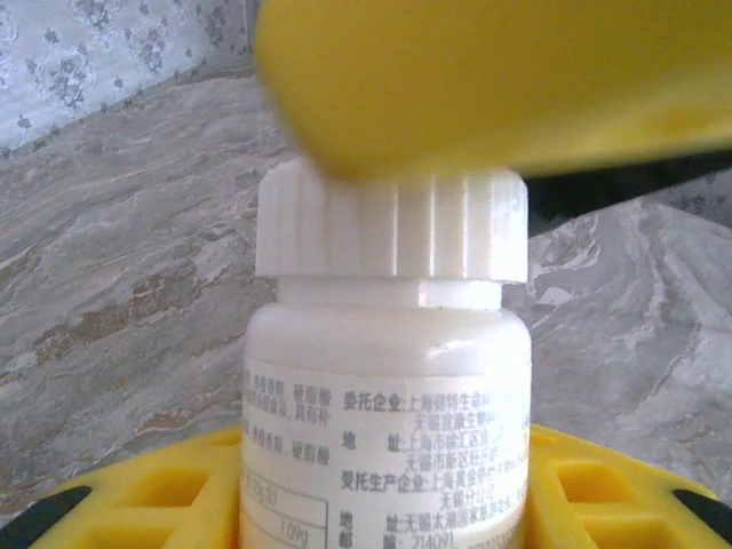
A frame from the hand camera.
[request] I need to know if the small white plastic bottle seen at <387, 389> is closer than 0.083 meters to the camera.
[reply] yes
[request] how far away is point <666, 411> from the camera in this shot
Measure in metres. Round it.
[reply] 0.33 meters
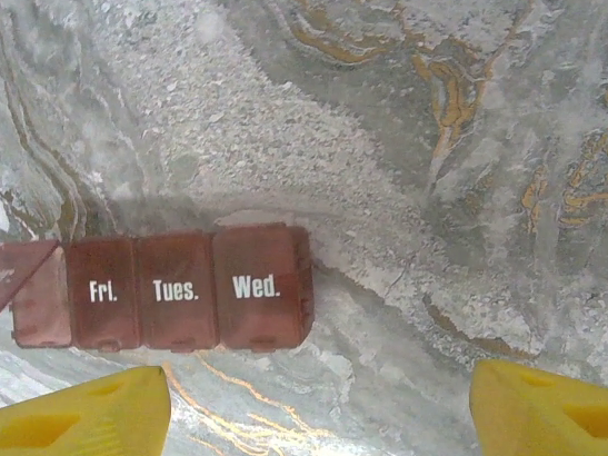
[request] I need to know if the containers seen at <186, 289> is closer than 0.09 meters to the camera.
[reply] no
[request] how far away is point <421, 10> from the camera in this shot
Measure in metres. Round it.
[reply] 0.14 meters
